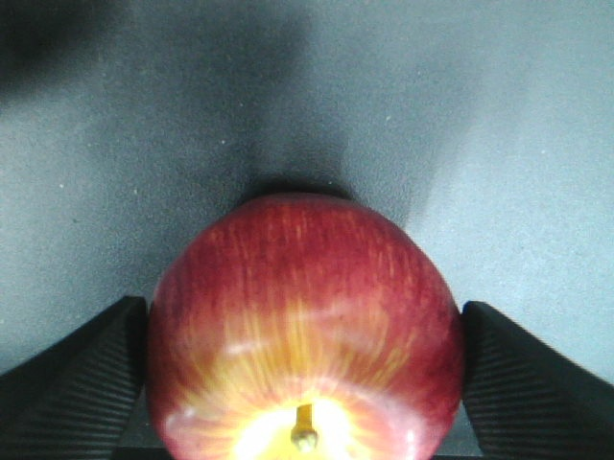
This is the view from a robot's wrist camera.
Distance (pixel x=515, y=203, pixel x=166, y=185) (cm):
11.5
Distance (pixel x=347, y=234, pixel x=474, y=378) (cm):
4.4
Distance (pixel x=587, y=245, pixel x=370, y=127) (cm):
9.1
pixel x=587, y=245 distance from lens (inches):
6.7
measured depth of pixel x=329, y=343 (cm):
9.2
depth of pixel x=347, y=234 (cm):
10.8
